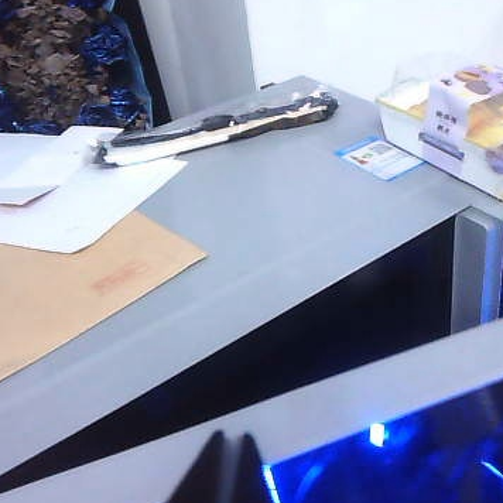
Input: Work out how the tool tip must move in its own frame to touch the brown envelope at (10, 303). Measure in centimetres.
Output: 16.4 centimetres to the left; 17.0 centimetres down; 23.8 centimetres forward
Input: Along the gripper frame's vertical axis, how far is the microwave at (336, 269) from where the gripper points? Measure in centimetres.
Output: 15.7 centimetres down
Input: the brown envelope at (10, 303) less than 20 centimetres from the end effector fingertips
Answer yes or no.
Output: no
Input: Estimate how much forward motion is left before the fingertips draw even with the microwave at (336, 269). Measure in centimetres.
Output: 25.6 centimetres
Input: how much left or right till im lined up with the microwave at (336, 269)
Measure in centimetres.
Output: 3.3 centimetres to the right
